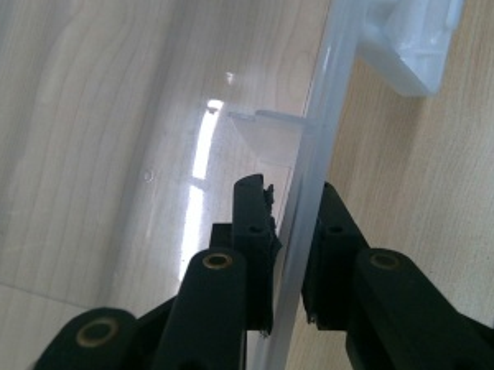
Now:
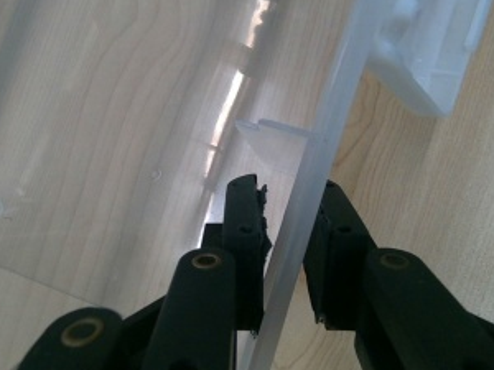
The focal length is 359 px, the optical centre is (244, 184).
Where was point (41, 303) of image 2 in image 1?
[39, 315]
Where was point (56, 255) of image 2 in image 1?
[50, 266]
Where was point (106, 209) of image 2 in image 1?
[96, 215]
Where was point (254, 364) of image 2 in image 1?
on the gripper
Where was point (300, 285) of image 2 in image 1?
hidden
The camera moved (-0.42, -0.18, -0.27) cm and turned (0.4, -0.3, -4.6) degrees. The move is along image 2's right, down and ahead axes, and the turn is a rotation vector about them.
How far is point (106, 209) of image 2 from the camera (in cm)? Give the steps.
Same point in image 1: (96, 215)
Lens distortion: small
With the camera's turn undone = (96, 215) rotated by (-0.4, 0.3, 4.6) degrees = (96, 206)
Shift in x = 96 - 106 = -10 px
Pixels from centre = 96 - 244 = -148 px
Depth = (focal length · move right - pixels from centre · move ahead) / shift = (359 · (-0.42) - (-148) · (-0.27)) / (-10) = (-150.78 - 39.96) / (-10) = -190.74 / (-10) = 19.1 cm
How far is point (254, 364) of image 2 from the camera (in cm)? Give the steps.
Same point in image 1: it moves with the camera, so can't triangulate
Depth ≈ 7.9 cm
